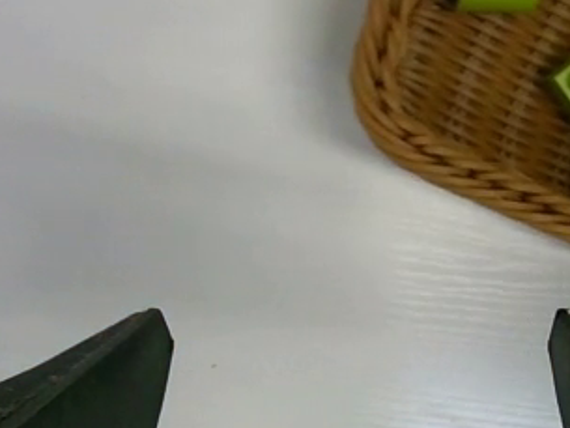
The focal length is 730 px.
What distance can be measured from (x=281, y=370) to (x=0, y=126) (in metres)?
0.160

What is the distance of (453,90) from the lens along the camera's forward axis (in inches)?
12.23

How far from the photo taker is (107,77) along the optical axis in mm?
322

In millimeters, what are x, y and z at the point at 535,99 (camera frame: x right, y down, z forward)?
(109, -50, 310)

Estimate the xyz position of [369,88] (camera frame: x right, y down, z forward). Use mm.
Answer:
(30, -44, 259)

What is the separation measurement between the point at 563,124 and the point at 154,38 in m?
0.179

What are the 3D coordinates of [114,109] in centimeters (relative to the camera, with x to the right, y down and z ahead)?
(-7.1, -4.4, 32.4)

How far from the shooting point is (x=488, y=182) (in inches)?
10.45

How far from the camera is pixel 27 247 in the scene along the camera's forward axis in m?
0.335

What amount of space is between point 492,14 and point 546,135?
57mm

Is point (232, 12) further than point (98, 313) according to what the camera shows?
No

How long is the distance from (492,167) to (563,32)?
84 millimetres

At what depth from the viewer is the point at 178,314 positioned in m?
0.336

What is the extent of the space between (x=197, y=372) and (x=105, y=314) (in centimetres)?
4.8

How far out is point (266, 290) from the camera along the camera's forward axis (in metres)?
0.333

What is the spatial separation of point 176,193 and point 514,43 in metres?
0.160

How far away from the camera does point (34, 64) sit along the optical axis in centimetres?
32.3

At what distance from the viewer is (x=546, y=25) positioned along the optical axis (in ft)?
0.997

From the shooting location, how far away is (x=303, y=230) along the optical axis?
0.327m

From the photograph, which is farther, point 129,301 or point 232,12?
point 129,301

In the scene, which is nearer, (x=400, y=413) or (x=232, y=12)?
(x=232, y=12)
